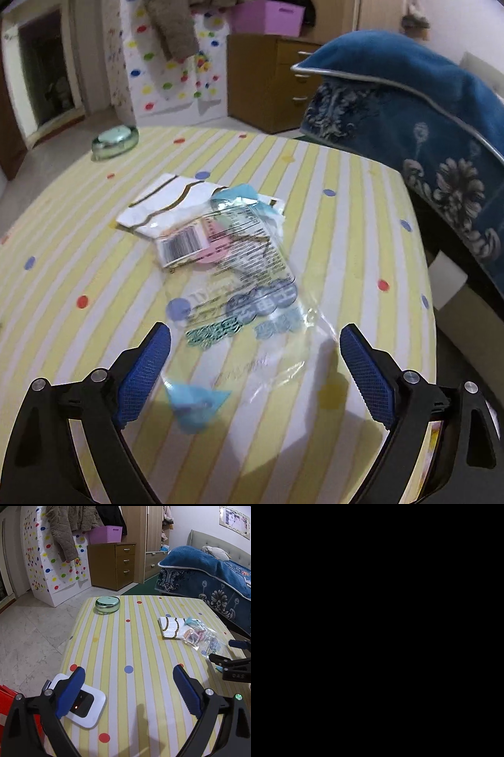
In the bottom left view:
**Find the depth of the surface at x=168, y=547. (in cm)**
approx. 183 cm

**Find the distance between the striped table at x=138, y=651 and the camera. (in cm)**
approx. 22 cm

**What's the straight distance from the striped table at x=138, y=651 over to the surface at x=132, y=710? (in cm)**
approx. 11 cm

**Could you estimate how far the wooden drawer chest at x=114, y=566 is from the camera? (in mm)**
approx. 1176 mm

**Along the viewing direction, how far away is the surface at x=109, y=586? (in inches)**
approx. 55 in

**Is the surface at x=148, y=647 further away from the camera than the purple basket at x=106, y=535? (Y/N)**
N

